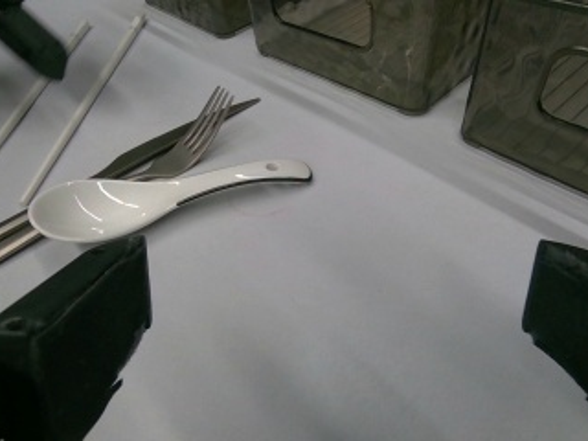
**please estimate depth for pixel (x=399, y=271)
Round it.**
Close to 17 cm.

**I need to know: is pixel (x=109, y=21) nearer the camera than pixel (x=215, y=256) is? True or false?**
false

**depth from camera for pixel (x=324, y=175)
Round it.**
Around 21 cm.

**Need the closer of pixel (x=366, y=258) and pixel (x=344, y=162) to the camera.**
Pixel (x=366, y=258), it seems.

**camera to pixel (x=359, y=219) distance pls
Round it.**
19 cm from the camera.

**Estimate the distance that separates pixel (x=109, y=21) and pixel (x=215, y=256). Round it.**
About 33 cm, straight-line.

